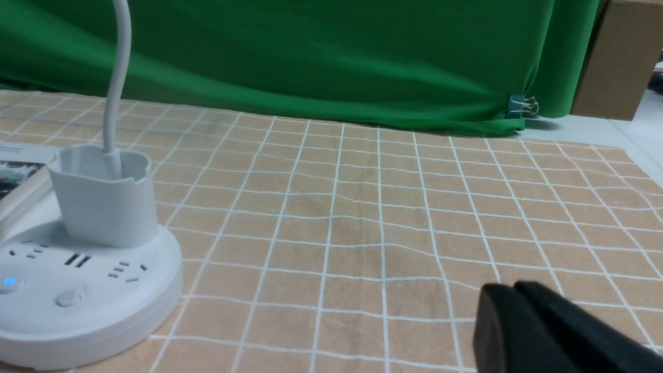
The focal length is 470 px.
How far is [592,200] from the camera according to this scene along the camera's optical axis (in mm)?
497

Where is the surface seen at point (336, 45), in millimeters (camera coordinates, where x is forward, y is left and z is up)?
(591, 6, 188)

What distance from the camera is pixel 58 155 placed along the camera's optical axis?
13.32 inches

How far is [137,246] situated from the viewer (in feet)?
1.11

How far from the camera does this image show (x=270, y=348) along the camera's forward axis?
1.011 feet

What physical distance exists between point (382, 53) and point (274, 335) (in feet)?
1.31

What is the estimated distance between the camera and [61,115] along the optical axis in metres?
0.59

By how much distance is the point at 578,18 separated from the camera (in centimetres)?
55.9

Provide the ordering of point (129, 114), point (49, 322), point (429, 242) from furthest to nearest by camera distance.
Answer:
point (129, 114) → point (429, 242) → point (49, 322)

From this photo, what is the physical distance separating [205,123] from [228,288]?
0.31 m

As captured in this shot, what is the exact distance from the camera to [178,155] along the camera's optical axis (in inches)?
20.77

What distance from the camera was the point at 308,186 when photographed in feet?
1.60

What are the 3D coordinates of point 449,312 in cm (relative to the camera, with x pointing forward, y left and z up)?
(34.7, -8.0, -8.7)

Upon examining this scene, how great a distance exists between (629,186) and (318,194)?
349 millimetres

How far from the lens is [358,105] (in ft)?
2.06

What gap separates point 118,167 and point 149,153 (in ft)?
0.66

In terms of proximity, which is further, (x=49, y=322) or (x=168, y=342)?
(x=168, y=342)

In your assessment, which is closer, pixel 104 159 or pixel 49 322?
pixel 49 322

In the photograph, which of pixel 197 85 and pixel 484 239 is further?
pixel 197 85

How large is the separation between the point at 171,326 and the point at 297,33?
40.1 cm

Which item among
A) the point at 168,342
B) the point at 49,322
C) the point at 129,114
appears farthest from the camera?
the point at 129,114

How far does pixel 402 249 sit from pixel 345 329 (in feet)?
0.34

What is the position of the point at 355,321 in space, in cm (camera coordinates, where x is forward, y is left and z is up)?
(33.3, -1.0, -9.0)
